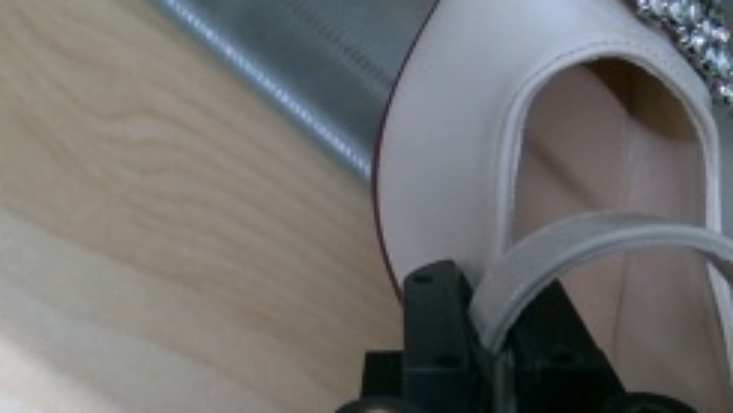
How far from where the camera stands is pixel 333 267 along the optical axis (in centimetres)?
17.2

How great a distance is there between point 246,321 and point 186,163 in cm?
4.4

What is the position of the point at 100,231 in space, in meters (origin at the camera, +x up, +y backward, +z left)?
(-0.007, -0.169, 0.066)

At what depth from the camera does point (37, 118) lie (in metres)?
0.17

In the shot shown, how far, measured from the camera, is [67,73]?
17.8 centimetres

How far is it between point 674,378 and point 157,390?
0.12 meters

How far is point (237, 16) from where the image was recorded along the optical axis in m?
0.18

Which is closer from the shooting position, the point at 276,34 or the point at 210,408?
the point at 210,408

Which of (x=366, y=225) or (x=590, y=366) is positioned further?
(x=366, y=225)

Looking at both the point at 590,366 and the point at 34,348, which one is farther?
the point at 34,348

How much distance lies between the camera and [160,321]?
0.539 ft

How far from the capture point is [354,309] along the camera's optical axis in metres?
0.17

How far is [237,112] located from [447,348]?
0.12m

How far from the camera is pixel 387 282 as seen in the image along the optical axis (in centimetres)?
17.2

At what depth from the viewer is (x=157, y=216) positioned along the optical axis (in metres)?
0.17

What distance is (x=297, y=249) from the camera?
0.17m

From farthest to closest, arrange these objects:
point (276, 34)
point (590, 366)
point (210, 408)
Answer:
point (276, 34) → point (210, 408) → point (590, 366)

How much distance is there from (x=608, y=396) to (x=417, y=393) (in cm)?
2.3

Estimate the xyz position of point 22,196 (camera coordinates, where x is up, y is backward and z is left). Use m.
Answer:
(0.002, -0.169, 0.085)

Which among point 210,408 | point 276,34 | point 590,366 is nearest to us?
point 590,366

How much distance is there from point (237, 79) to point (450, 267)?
0.09 m

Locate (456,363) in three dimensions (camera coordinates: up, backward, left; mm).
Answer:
(-20, -79, -11)

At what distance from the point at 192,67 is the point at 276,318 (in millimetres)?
71
